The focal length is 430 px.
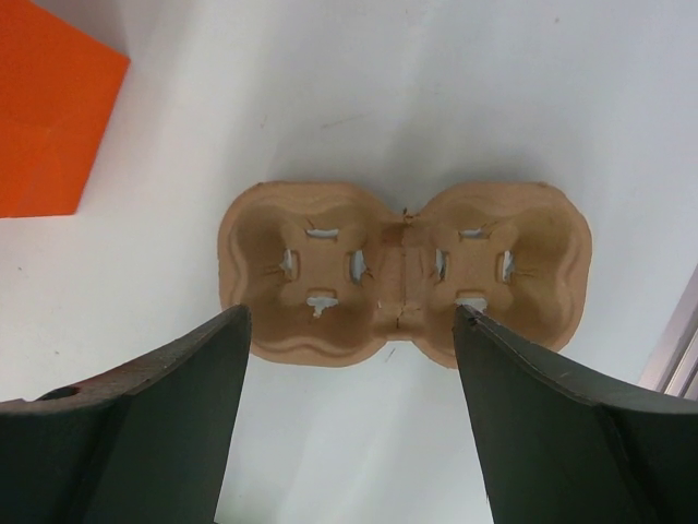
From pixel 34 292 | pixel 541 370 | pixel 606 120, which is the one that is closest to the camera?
pixel 541 370

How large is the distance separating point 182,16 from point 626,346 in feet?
1.189

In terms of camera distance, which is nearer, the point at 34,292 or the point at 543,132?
the point at 543,132

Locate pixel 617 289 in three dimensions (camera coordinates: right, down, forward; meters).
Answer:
(0.175, 0.017, 0.281)

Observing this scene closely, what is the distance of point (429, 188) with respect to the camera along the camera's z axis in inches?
10.88

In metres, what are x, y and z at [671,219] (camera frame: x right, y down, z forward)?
(0.205, -0.029, 0.273)

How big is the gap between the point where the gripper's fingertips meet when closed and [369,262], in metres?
0.112

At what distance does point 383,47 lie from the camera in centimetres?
26.5

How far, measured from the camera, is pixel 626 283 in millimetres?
280

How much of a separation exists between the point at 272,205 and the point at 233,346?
12.7 centimetres

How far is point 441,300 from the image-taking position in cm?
27.8

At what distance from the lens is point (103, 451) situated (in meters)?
0.063

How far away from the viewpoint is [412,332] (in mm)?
240

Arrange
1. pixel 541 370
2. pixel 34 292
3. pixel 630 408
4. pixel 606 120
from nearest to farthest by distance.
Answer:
1. pixel 630 408
2. pixel 541 370
3. pixel 606 120
4. pixel 34 292

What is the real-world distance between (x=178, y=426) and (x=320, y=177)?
0.210 m

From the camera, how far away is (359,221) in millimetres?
257

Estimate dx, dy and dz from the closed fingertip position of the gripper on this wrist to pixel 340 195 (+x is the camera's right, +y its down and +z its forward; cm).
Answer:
(-0.6, -5.4, 8.3)

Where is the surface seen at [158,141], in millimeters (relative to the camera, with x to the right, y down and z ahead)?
(-129, -81, 279)

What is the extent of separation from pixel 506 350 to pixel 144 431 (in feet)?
0.256

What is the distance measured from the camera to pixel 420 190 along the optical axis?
0.277 metres

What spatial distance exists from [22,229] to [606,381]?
353 mm

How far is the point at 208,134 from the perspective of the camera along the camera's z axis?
0.277 metres

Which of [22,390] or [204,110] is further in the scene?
[22,390]

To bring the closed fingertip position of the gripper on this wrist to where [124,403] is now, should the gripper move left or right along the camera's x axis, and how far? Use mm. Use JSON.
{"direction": "left", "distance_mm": 37}

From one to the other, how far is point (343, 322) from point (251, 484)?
154 mm

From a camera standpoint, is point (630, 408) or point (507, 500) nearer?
point (630, 408)

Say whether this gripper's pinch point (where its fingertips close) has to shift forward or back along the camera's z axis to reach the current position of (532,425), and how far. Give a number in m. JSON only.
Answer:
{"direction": "back", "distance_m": 0.065}
